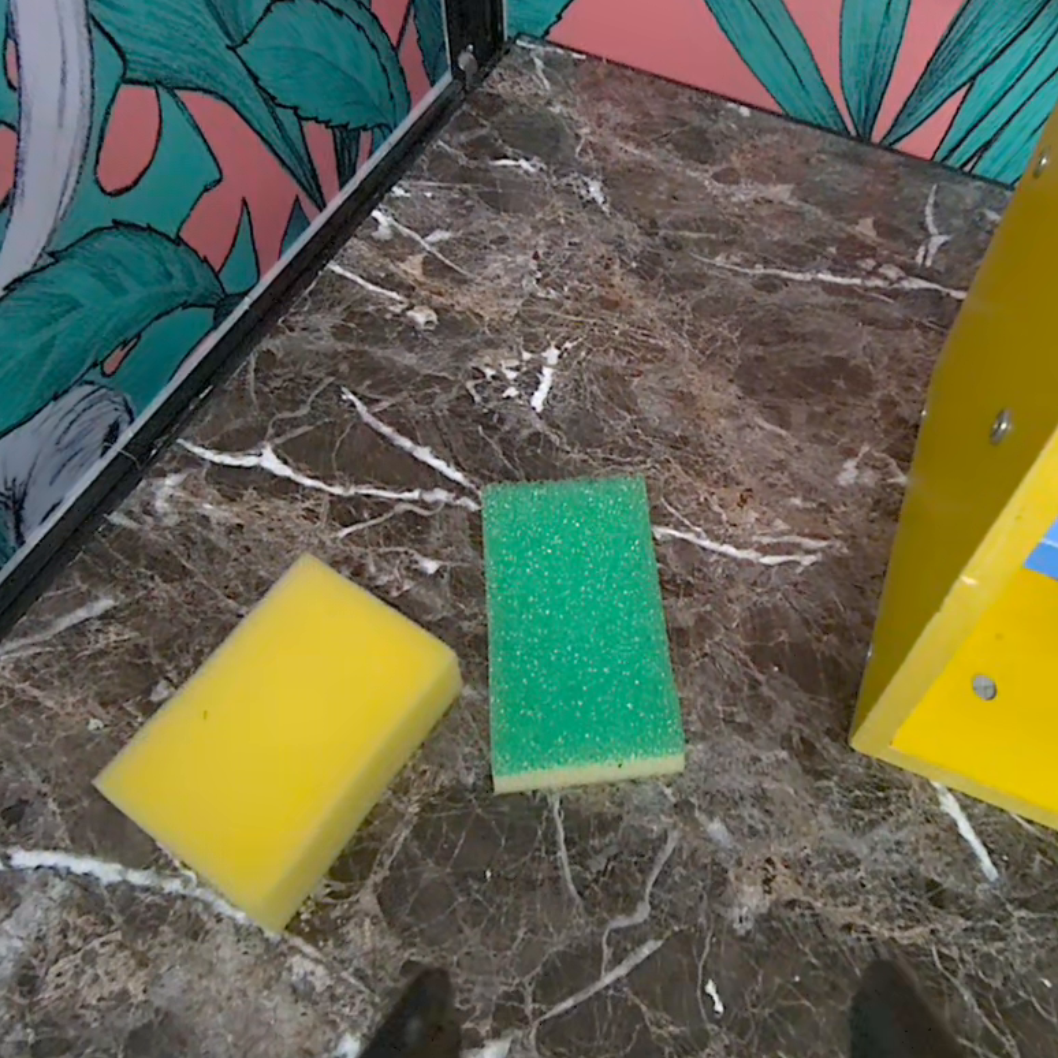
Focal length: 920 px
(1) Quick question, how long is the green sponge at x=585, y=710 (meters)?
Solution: 0.115
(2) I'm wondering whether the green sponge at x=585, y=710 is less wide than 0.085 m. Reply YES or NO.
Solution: YES.
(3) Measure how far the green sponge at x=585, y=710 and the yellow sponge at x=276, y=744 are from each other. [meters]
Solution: 0.104
